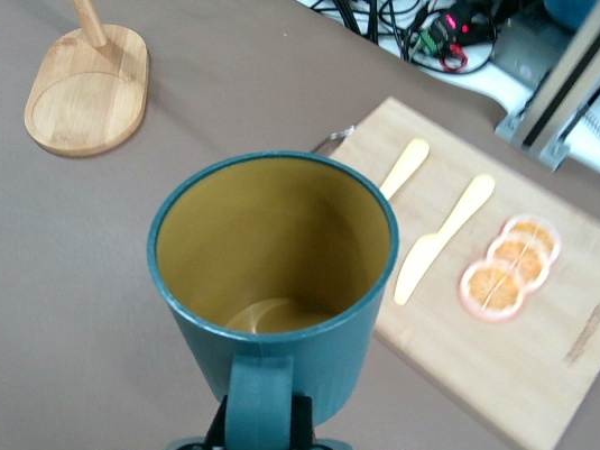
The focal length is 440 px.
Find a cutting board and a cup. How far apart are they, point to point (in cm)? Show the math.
Cutting board: at (522, 373), depth ≈ 37.3 cm
Cup: at (273, 247), depth ≈ 20.3 cm
Difference across the image ≈ 22.9 cm
Depth difference = 37.3 − 20.3 = 17.0 cm
Distance = √(difference across the image² + depth difference²) = √(22.9² + 17.0²) = 28.5 cm
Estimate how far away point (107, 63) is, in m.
0.544
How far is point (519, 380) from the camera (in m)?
0.370
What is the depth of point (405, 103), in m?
0.531
